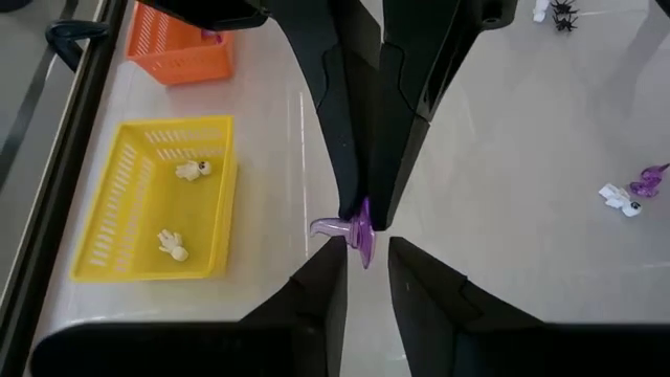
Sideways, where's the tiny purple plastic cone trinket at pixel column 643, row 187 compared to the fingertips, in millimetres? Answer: right: 282 mm
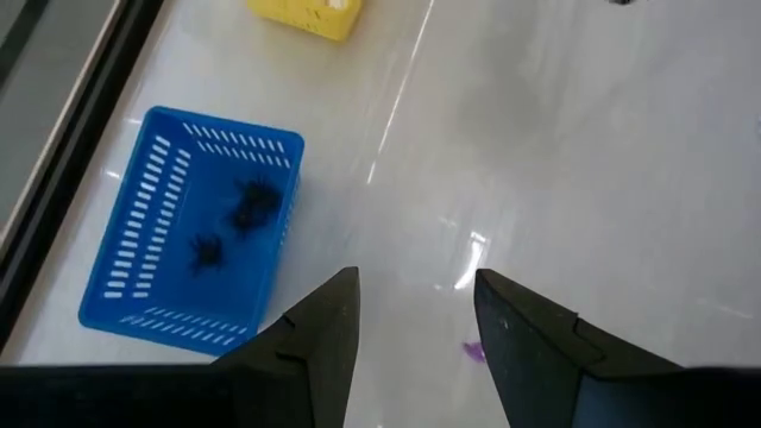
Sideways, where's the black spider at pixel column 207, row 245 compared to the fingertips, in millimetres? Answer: left: 150 mm
